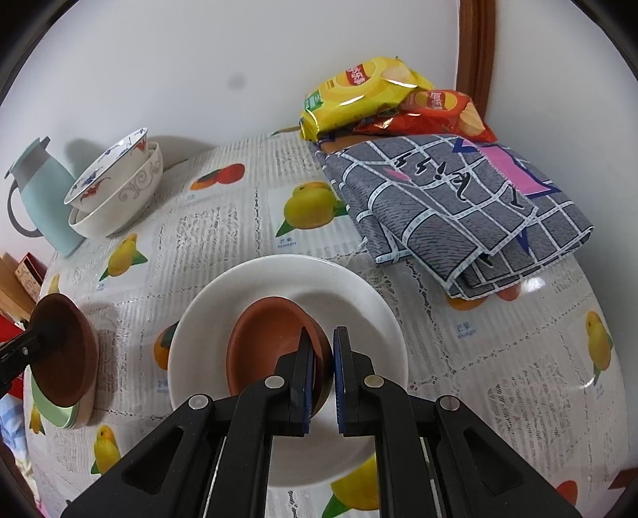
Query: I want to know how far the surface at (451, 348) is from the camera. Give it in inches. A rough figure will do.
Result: approx. 6 in
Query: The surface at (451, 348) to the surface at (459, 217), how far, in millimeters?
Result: approx. 103 mm
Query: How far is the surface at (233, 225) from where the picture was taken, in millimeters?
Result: approx. 241 mm
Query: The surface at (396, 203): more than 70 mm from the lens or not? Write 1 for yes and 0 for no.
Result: 1
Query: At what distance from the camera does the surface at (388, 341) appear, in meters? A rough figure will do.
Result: approx. 0.11 m
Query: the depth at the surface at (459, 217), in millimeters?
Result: approx. 175 mm
